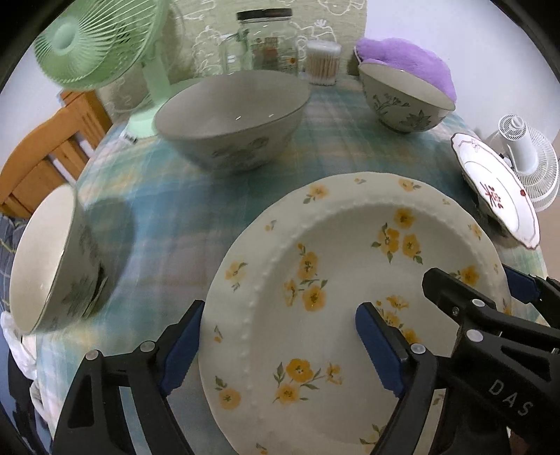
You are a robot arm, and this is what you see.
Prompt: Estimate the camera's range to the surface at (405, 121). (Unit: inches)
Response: Depth: 7.0 inches.

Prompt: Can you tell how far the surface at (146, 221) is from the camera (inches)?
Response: Roughly 6.5 inches.

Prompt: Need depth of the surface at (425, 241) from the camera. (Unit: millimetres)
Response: It's roughly 119 millimetres from the lens.

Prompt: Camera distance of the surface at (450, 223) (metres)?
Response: I'd estimate 0.108 metres.

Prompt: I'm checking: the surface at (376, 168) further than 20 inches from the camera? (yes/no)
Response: no

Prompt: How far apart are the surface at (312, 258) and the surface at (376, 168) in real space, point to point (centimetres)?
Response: I get 12.7 centimetres.

